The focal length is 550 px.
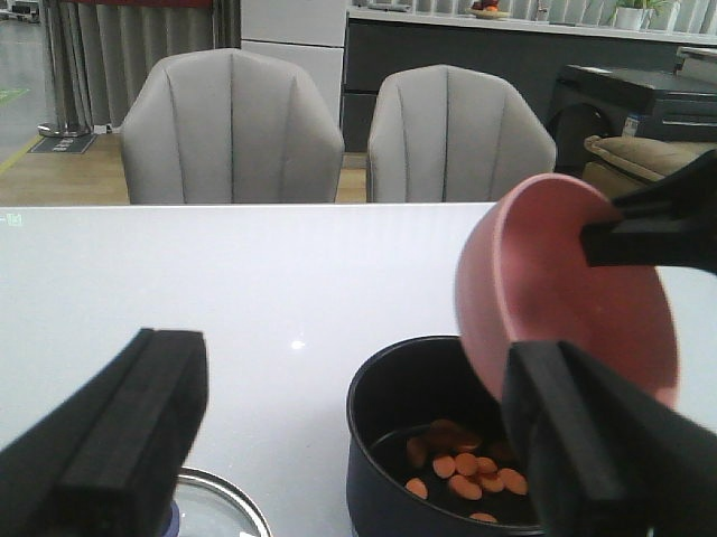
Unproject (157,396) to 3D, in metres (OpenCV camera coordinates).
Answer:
(-0.028, 0.021, 0.078)

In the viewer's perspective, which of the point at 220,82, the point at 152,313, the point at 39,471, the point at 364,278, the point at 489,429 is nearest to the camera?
the point at 39,471

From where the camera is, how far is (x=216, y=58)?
1.26 meters

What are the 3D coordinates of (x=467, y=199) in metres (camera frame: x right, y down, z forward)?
(0.276, -0.112, 1.397)

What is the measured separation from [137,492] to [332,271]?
62.8 cm

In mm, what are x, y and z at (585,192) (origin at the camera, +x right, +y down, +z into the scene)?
(114, -26, 279)

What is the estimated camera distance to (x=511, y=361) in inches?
3.89

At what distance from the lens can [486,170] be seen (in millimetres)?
1372

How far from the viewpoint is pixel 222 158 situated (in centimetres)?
127.7

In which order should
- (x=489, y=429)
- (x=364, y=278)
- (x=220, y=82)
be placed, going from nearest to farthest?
(x=489, y=429) → (x=364, y=278) → (x=220, y=82)

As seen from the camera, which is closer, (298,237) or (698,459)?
(698,459)

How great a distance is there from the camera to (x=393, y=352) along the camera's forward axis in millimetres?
413

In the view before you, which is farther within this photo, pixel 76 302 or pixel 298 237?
pixel 298 237

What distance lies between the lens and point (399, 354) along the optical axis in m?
0.42

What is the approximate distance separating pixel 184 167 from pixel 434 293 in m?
0.78

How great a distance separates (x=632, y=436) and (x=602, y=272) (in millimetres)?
244

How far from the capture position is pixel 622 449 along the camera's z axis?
3.01 inches

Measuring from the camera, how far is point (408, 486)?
1.304 feet

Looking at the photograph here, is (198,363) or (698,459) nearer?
(698,459)

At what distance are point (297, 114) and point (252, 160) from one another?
15.3 cm

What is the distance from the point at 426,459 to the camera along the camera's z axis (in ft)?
1.38

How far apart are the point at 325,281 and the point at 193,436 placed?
1.908ft

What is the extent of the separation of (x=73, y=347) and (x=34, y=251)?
22.5cm
